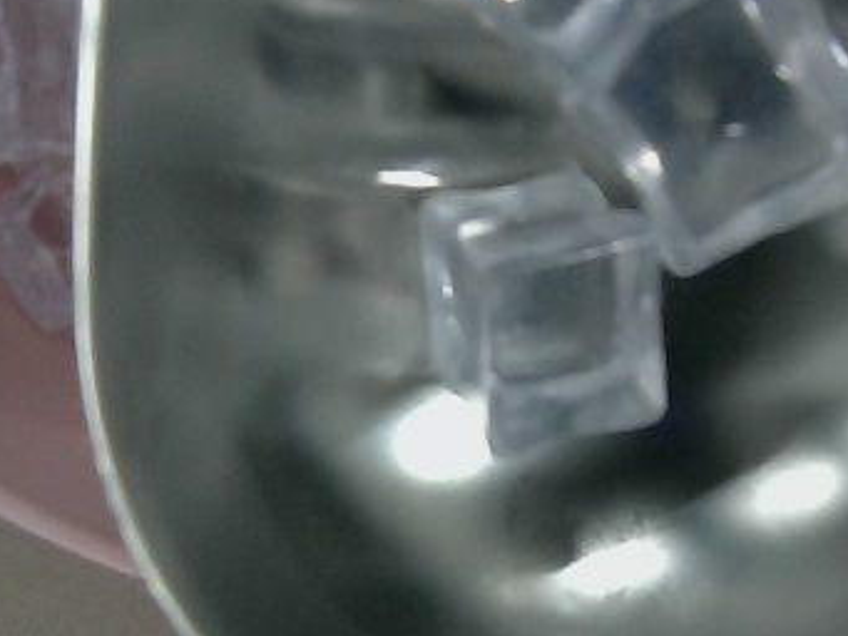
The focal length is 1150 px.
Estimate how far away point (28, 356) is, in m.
0.172
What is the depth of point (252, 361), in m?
0.114
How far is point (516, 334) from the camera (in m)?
0.112
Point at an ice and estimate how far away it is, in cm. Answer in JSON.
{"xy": [540, 272], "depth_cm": 11.1}
